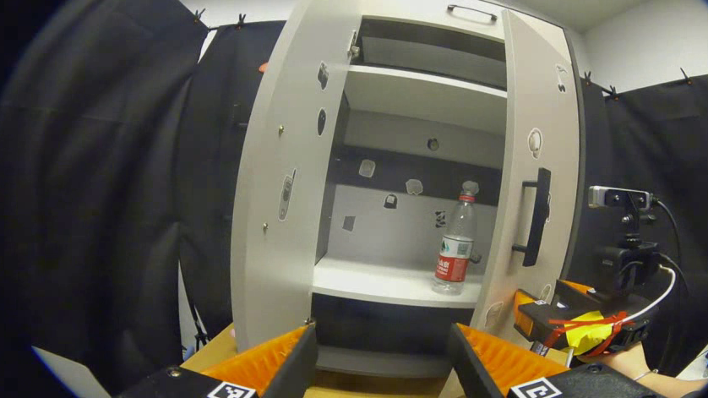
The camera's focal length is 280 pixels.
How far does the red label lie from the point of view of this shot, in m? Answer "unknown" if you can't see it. Close to 0.457m.
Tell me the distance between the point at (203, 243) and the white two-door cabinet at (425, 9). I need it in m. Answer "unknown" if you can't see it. Approximately 1.059m.
